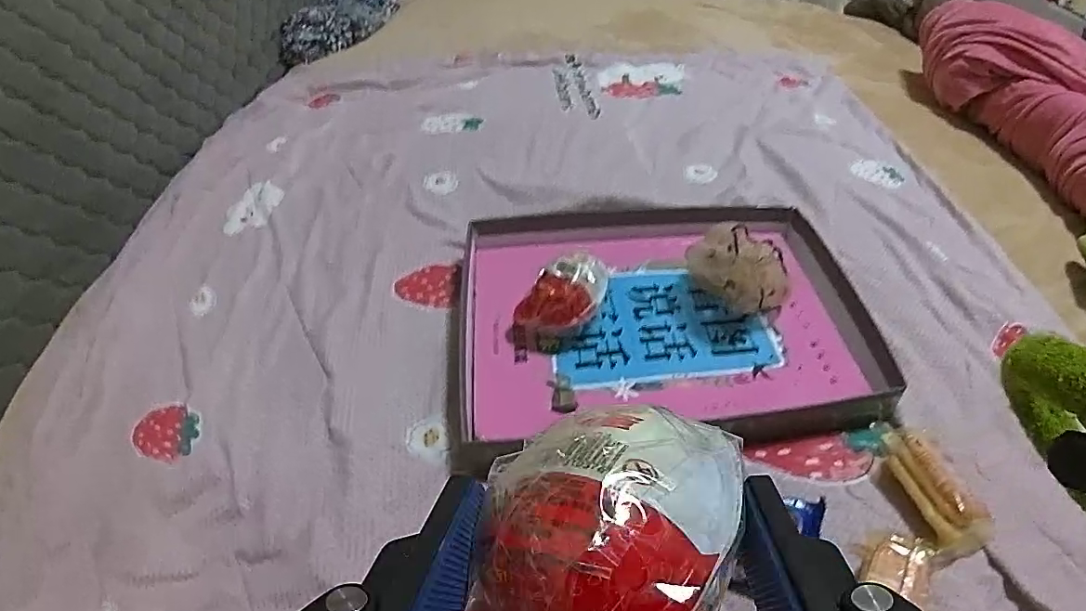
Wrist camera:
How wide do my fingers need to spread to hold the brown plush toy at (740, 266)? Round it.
3 inches.
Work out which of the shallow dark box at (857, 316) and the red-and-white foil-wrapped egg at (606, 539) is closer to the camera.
The red-and-white foil-wrapped egg.
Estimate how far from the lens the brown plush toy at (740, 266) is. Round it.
17 inches.
